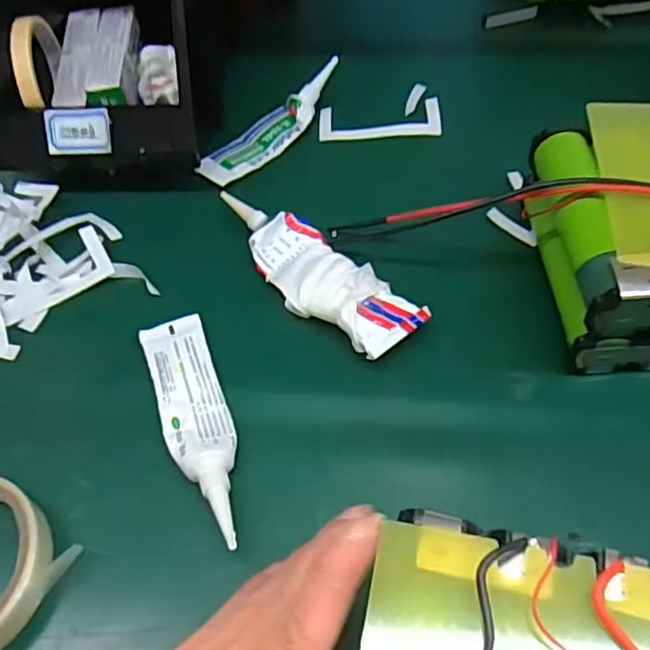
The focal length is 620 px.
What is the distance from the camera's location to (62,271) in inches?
17.03

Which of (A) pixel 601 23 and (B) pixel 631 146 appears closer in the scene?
(B) pixel 631 146

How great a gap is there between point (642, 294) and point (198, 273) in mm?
274

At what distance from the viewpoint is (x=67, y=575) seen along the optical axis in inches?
12.48

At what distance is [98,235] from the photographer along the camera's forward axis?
1.446 feet

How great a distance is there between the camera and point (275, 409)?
363 mm

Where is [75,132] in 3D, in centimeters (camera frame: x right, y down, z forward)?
(-17.8, -13.7, 44.4)

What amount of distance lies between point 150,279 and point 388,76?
278mm

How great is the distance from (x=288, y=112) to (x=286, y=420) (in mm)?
275

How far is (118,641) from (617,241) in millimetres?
319

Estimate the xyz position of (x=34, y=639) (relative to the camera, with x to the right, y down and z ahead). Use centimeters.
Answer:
(-14.5, 15.7, 31.0)

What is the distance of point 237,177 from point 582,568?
360 millimetres

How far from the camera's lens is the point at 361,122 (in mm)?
511

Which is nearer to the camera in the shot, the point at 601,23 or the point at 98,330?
the point at 98,330

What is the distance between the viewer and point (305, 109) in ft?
1.650

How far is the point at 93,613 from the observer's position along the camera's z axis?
0.307 metres

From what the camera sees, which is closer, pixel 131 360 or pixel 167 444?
pixel 167 444

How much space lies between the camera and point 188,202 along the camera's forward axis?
498mm

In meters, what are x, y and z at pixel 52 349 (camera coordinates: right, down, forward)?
(-0.175, 0.016, 0.400)

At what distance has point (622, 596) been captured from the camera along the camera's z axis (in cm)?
22.4

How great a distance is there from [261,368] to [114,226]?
17.0cm

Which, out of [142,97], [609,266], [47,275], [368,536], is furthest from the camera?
[142,97]

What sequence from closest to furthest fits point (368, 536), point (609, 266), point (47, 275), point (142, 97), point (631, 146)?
point (368, 536)
point (609, 266)
point (631, 146)
point (47, 275)
point (142, 97)
